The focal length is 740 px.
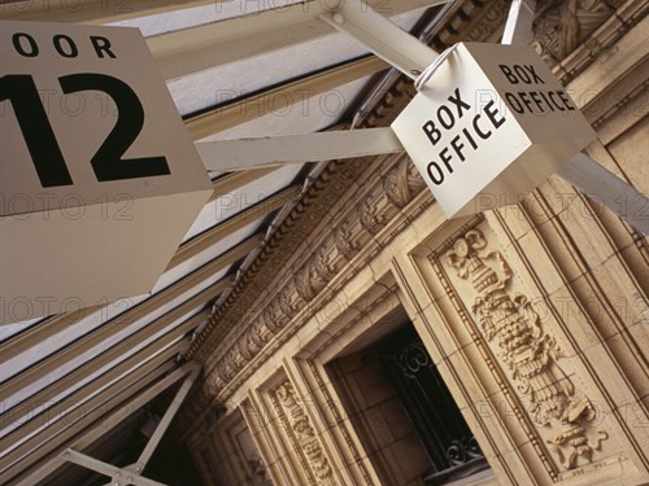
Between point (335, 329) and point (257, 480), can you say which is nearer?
point (335, 329)

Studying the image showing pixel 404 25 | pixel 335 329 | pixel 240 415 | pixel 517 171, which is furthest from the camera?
pixel 240 415

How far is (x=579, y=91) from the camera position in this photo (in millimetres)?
3380

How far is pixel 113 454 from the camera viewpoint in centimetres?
1369

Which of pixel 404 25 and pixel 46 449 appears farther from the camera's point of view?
pixel 46 449

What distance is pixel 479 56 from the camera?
220 centimetres

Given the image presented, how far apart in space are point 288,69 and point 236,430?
626 centimetres

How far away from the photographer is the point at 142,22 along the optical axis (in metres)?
2.51

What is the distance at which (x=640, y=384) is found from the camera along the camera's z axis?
356cm

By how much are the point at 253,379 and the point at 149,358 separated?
52.7 inches

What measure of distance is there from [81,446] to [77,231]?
8426 mm

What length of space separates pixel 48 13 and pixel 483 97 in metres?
1.25

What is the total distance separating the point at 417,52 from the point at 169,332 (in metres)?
5.61

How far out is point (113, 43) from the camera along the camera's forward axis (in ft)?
5.12

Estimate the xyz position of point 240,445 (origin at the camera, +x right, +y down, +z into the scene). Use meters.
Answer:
(-1.03, 2.49, 9.08)

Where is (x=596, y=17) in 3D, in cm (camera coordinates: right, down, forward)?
(117, -97, 313)

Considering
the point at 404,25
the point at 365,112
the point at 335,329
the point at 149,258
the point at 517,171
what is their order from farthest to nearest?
the point at 335,329 → the point at 365,112 → the point at 404,25 → the point at 517,171 → the point at 149,258

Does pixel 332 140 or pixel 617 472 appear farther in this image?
pixel 617 472

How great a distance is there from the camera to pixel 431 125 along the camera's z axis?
2398mm

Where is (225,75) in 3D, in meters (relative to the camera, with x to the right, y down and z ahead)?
(-0.44, -0.74, 3.28)

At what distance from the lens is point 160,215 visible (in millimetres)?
1437

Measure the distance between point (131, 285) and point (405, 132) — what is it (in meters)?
1.24

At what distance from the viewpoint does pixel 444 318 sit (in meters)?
4.63
